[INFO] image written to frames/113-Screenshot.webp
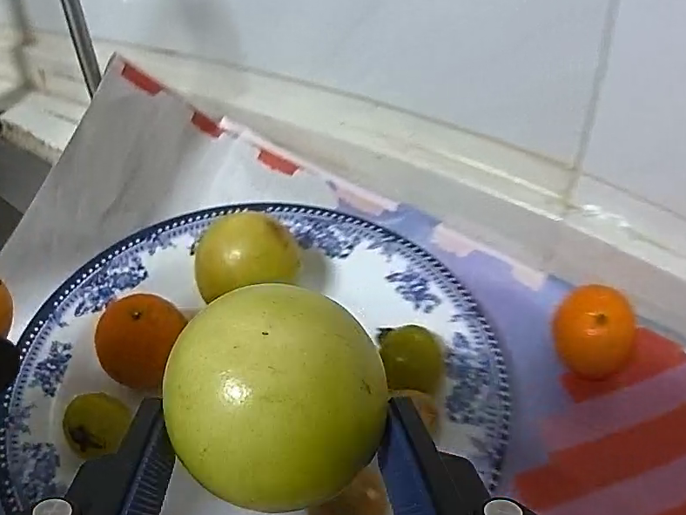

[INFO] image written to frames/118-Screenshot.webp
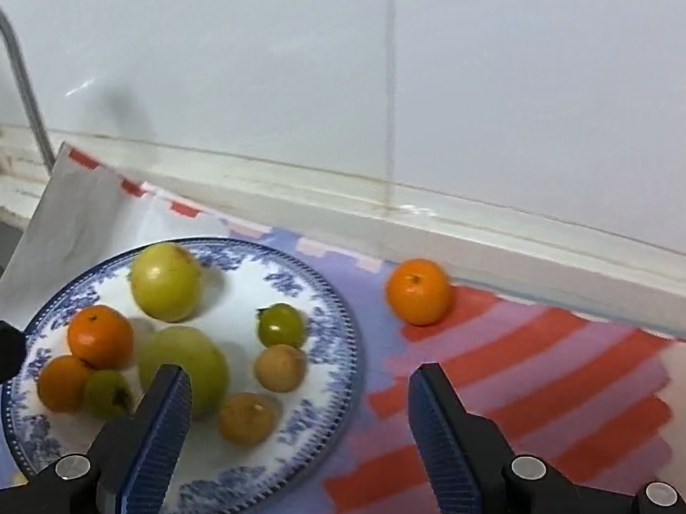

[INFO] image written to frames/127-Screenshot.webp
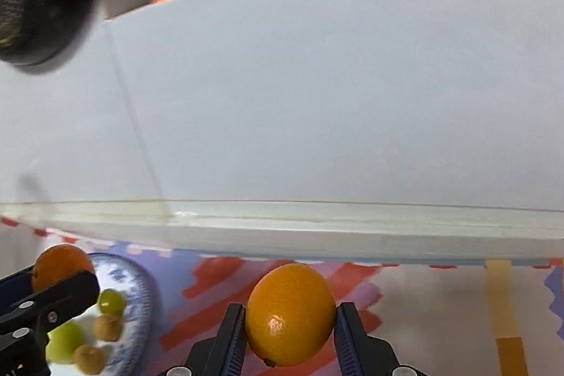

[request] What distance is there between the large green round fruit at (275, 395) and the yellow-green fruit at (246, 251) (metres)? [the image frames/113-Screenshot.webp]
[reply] about 0.132 m
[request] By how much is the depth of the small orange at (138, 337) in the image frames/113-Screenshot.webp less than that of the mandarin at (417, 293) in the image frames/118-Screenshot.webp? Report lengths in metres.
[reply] 0.065 m
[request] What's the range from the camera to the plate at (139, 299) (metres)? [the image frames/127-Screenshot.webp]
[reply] about 0.289 m
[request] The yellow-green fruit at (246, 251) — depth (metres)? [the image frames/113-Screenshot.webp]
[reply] about 0.225 m
